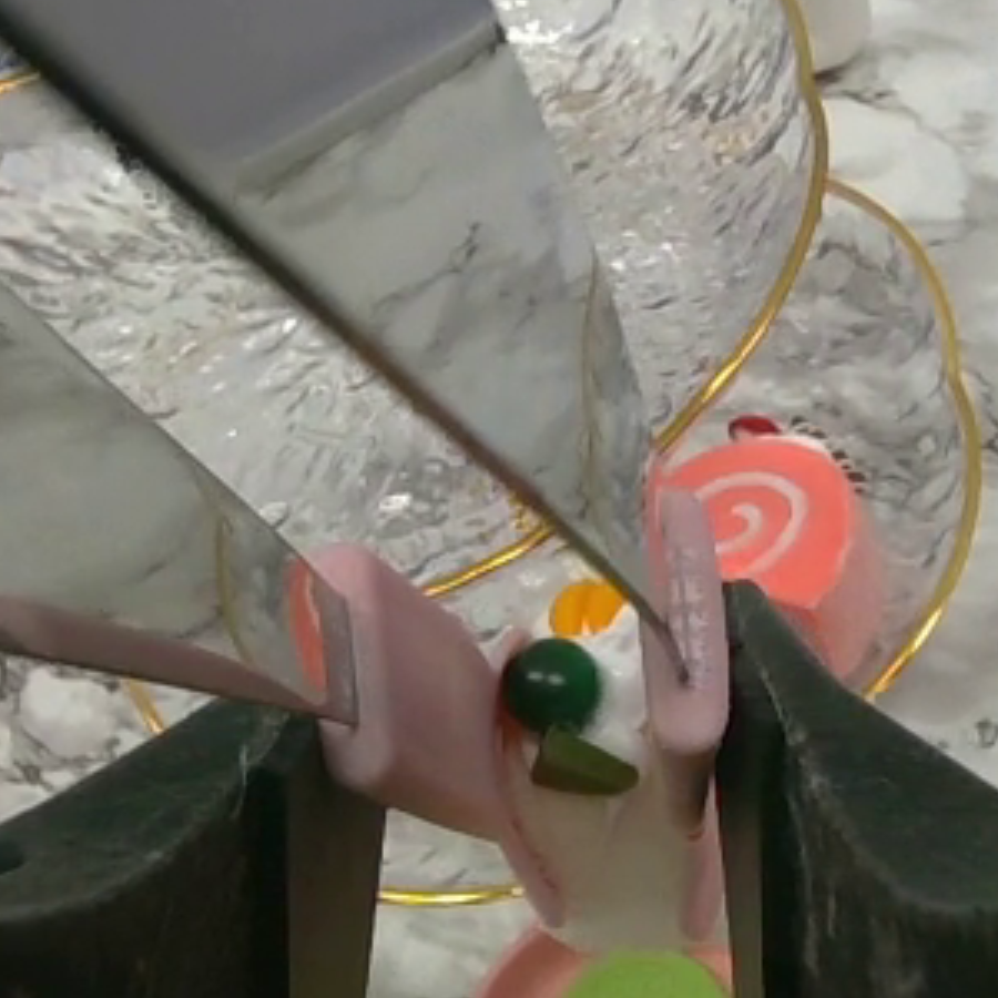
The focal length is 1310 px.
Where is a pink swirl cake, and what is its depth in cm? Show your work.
Location: (750, 537)
Edge pixels: (732, 439), (865, 658)
Size in pixels = √((865 − 732)² + (658 − 439)²) = 256 px
Real size ≈ 6.3 cm
Depth = focal length × real size ÷ size in pixels = 1310 × 6.3 ÷ 256 = 32.2 cm
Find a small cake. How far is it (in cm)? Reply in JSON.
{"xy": [610, 863], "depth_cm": 13.5}
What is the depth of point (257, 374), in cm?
44.3
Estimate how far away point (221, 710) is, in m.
0.102
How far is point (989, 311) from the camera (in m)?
0.382
